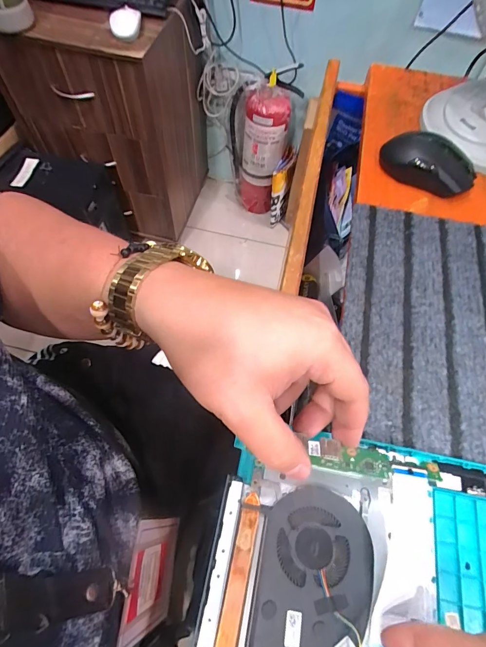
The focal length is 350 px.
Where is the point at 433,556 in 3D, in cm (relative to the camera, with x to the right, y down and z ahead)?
(12.1, 14.9, 22.5)

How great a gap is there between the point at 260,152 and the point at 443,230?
3.346 ft

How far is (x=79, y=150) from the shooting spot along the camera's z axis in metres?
1.067

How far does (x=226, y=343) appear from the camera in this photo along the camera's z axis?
0.176 metres

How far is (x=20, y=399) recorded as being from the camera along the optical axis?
0.224 meters

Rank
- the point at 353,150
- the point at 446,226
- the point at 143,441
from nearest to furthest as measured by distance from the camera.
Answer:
the point at 446,226
the point at 143,441
the point at 353,150

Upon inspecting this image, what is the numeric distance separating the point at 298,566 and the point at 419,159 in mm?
394

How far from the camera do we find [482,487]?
0.240m

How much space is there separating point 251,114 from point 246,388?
4.123 ft

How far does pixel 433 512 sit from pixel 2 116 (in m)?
1.335

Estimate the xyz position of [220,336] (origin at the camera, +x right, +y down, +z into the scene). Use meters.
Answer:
(-0.011, 0.007, 0.177)

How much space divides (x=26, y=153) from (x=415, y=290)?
1129 mm

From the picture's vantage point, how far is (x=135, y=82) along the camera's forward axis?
868 mm

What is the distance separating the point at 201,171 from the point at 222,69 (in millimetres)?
357

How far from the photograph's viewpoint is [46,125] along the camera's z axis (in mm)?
1034

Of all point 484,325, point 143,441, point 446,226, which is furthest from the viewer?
point 143,441

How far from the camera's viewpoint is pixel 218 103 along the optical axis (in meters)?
1.327

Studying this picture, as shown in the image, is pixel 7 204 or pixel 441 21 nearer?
pixel 7 204

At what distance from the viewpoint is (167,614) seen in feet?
1.244

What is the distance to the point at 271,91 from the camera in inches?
44.86

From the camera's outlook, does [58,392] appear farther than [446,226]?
No

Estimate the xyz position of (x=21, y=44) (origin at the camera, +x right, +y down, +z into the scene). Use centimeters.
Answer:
(-52.8, -66.6, 84.3)

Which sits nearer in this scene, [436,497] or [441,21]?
[436,497]
